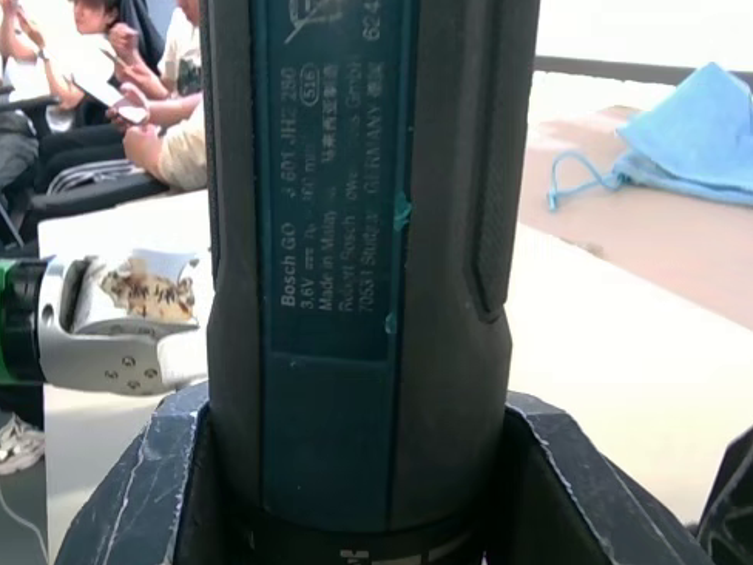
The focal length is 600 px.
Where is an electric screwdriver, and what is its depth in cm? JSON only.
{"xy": [369, 85], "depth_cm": 5.7}
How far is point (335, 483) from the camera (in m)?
0.067
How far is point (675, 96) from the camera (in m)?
0.563
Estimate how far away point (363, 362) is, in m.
0.062
